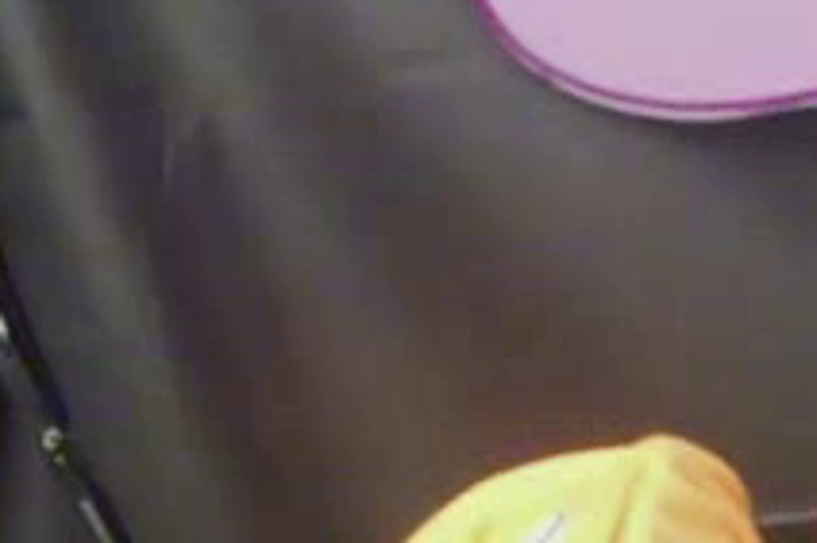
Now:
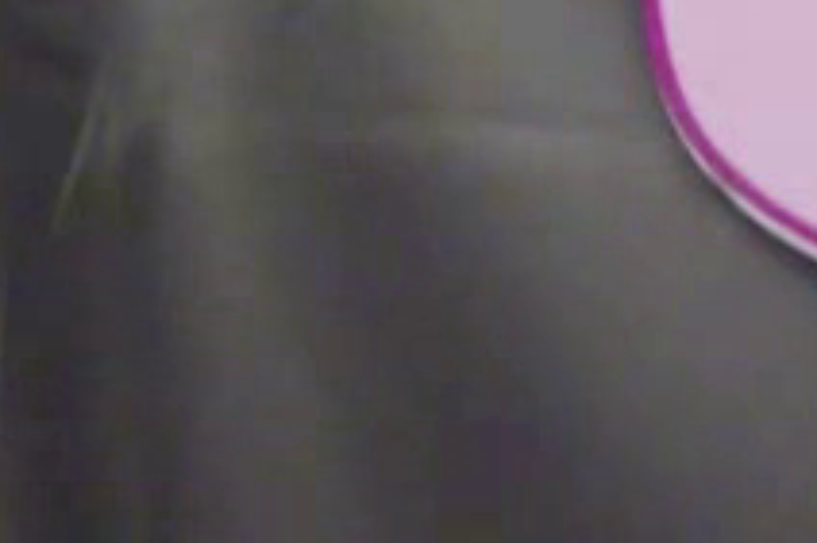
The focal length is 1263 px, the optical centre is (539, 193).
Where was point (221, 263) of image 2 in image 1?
[272, 184]
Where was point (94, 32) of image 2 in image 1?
[156, 70]
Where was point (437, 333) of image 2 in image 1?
[407, 197]
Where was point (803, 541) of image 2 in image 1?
[659, 283]
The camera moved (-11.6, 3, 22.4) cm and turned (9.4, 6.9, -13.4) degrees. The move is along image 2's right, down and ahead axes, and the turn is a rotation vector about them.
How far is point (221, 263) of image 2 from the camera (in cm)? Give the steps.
Same point in image 1: (272, 184)
Lens distortion: too large to triangulate
Estimated depth ≈ 36.4 cm
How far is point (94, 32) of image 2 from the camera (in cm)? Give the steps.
Same point in image 1: (156, 70)
Lens distortion: too large to triangulate
Estimated depth ≈ 34.5 cm
